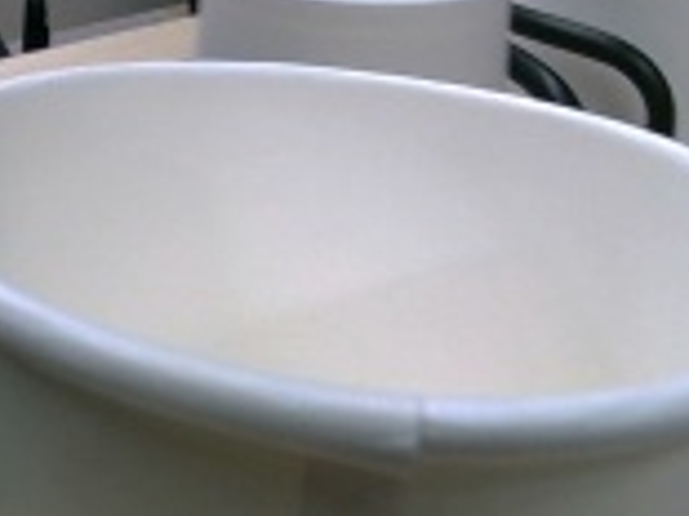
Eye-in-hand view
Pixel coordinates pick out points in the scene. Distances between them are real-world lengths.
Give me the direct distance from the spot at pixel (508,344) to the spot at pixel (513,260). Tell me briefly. roughly 0.9 centimeters
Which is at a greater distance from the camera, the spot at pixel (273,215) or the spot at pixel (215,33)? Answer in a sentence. My answer is the spot at pixel (215,33).
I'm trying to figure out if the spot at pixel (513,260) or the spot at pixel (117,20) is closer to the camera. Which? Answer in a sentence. The nearer one is the spot at pixel (513,260).
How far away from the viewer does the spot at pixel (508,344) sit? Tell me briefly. Roughly 10.2 centimeters from the viewpoint.
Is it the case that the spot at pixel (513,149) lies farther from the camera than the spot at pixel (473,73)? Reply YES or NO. NO
